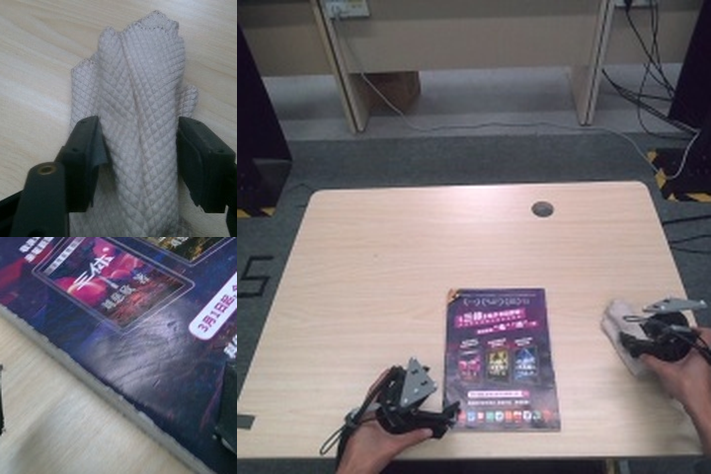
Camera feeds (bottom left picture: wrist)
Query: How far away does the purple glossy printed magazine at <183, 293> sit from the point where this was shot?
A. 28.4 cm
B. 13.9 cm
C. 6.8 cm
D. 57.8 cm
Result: B. 13.9 cm
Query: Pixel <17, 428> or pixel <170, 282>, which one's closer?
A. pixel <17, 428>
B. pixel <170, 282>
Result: A. pixel <17, 428>
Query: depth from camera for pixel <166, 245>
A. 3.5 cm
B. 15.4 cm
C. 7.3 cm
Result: B. 15.4 cm
